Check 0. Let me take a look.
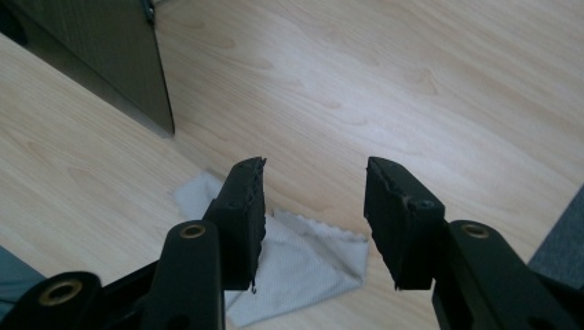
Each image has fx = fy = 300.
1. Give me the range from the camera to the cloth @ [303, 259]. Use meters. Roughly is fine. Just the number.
0.32
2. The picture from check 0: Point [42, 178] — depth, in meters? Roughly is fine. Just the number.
0.35
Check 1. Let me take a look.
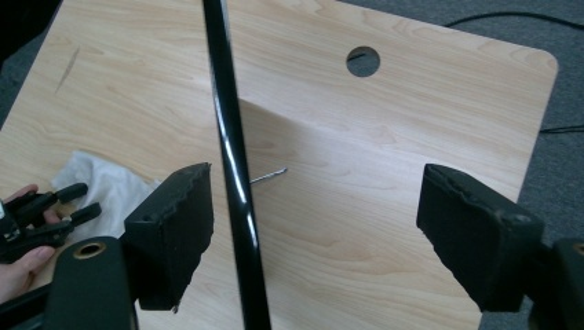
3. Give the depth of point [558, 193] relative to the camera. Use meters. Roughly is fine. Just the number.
0.99
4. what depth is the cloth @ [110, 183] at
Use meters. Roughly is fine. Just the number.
0.47
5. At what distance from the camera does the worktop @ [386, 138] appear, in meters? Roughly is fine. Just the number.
0.42
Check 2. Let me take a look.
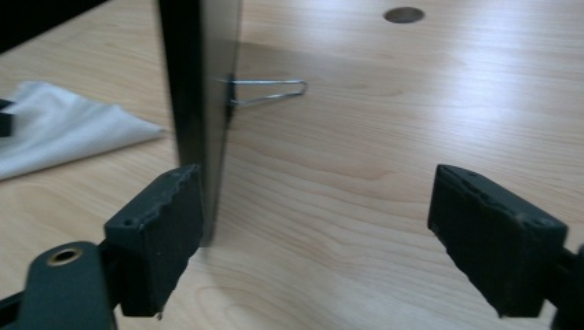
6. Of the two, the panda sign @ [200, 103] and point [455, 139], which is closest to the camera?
panda sign @ [200, 103]
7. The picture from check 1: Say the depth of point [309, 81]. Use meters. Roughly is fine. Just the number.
0.45
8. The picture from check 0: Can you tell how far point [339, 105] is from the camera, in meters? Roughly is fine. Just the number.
0.32
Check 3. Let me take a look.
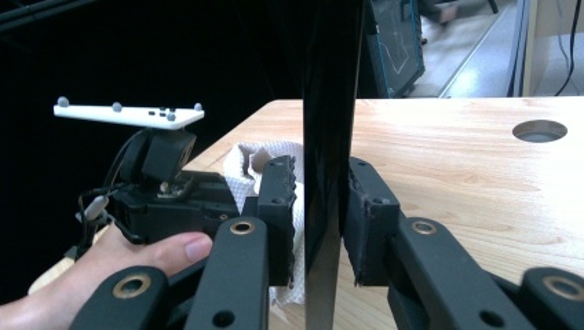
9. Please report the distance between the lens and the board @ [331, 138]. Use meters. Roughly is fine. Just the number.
0.08
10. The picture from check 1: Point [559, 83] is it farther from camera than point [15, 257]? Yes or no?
Yes.
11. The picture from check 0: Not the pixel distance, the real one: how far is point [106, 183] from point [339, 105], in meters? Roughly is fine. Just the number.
0.28
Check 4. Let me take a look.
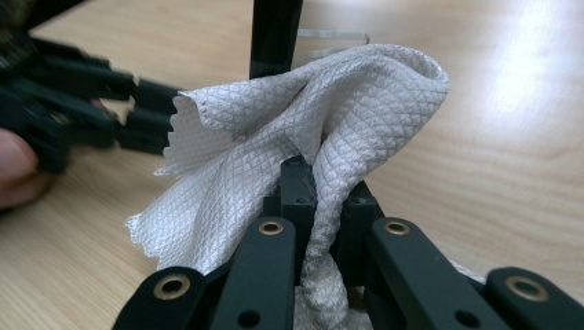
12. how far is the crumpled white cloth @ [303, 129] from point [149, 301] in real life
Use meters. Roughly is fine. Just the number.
0.06
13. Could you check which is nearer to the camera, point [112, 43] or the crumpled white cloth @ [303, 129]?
crumpled white cloth @ [303, 129]
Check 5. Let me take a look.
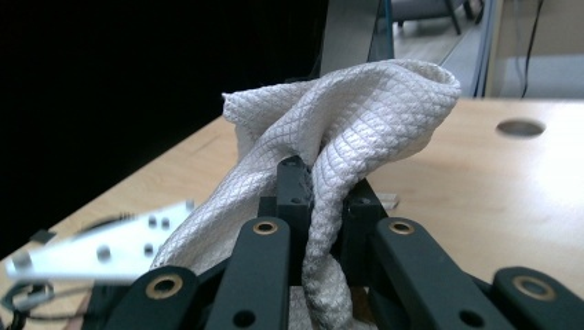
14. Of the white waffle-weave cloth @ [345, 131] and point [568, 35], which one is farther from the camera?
point [568, 35]
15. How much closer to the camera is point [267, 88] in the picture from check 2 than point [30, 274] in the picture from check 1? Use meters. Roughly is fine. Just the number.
0.15
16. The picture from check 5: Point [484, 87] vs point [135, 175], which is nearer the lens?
point [135, 175]
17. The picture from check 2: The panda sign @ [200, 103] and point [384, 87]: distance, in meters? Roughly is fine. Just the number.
0.21
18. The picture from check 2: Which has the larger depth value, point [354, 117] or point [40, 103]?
point [40, 103]
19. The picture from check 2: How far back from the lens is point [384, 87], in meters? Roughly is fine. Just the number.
0.28
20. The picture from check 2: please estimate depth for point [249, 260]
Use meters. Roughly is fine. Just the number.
0.18
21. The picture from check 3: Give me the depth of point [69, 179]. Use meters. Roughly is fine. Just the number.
0.98
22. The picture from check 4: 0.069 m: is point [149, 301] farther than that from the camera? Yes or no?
No.
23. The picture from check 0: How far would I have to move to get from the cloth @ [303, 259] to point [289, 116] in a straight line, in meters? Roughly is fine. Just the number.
0.16
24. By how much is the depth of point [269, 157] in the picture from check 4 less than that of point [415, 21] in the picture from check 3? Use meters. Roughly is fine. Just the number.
1.71
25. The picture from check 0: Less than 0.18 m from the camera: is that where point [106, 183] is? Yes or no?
No.
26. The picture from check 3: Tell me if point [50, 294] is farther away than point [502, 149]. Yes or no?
No.
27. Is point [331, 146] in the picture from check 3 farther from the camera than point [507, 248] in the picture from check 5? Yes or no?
No.
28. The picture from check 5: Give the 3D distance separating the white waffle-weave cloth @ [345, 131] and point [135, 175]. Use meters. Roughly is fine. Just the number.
0.54
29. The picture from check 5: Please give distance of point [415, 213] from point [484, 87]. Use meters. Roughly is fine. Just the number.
1.53
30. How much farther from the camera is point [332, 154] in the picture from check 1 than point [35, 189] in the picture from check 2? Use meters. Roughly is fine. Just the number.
0.18
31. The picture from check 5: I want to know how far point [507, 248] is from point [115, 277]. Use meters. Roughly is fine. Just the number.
0.29
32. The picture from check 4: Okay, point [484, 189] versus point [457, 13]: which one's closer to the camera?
point [484, 189]
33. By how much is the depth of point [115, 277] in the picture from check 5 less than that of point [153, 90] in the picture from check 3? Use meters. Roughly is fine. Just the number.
1.00
